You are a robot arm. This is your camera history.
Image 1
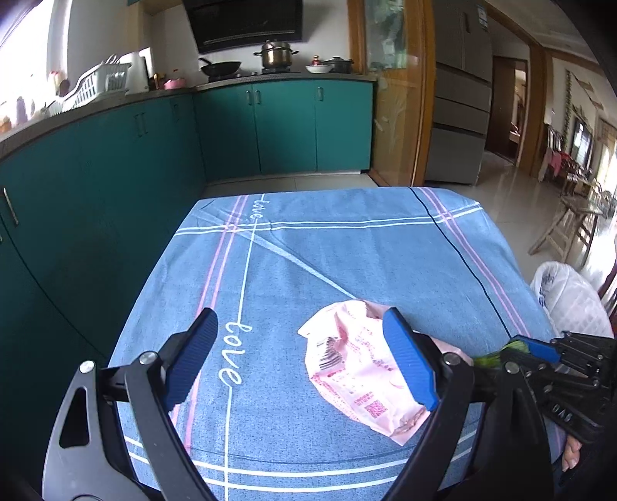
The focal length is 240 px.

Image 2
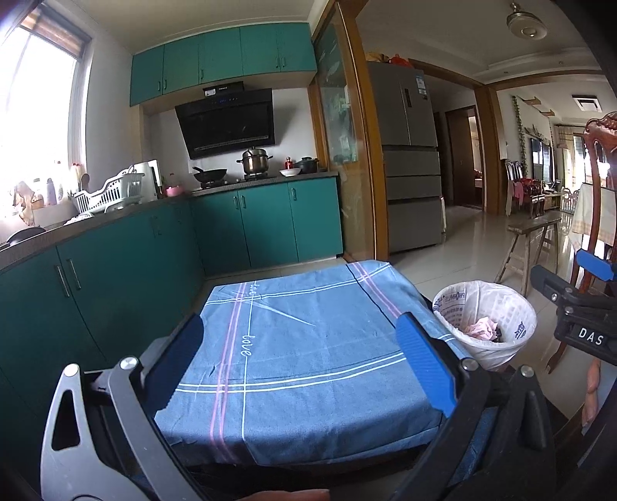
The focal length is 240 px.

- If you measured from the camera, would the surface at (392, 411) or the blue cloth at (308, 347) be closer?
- The surface at (392, 411).
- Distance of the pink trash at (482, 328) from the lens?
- 43.8 cm.
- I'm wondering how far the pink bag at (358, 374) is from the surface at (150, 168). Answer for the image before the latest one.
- 111.0 cm.
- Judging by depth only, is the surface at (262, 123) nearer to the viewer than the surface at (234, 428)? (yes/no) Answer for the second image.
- No.
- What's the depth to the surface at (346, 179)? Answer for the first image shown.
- 171.8 cm.
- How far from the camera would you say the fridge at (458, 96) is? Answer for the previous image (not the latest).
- 120.2 cm.
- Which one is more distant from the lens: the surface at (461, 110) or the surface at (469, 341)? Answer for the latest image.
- The surface at (461, 110).
